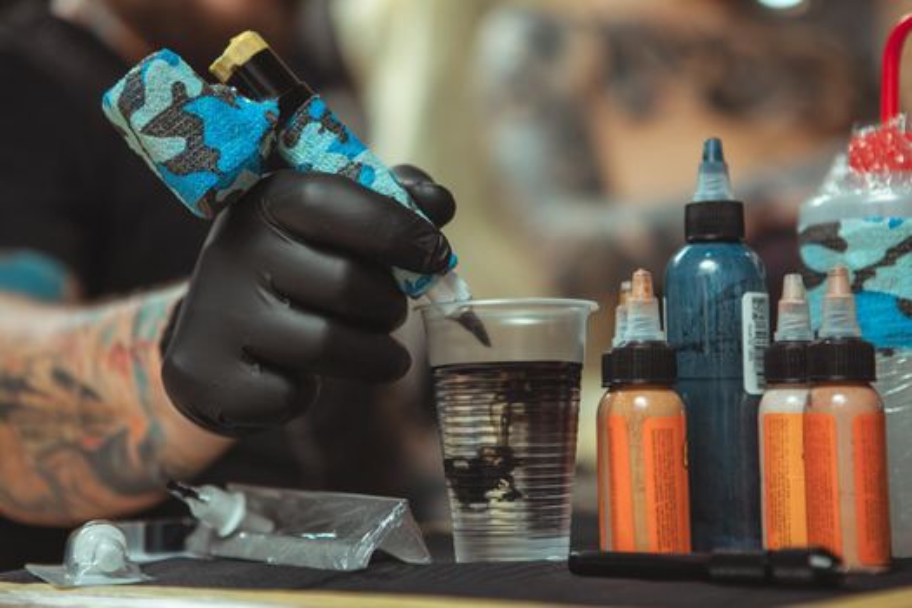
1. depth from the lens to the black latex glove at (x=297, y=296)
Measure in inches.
Approx. 30.7in
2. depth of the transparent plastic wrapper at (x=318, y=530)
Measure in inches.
Approx. 31.1in
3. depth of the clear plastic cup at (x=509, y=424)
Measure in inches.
Approx. 29.3in
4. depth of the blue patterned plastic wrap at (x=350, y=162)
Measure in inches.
Approx. 30.2in
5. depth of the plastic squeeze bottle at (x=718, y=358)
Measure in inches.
Approx. 28.9in
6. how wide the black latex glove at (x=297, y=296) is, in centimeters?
Approx. 8.6cm
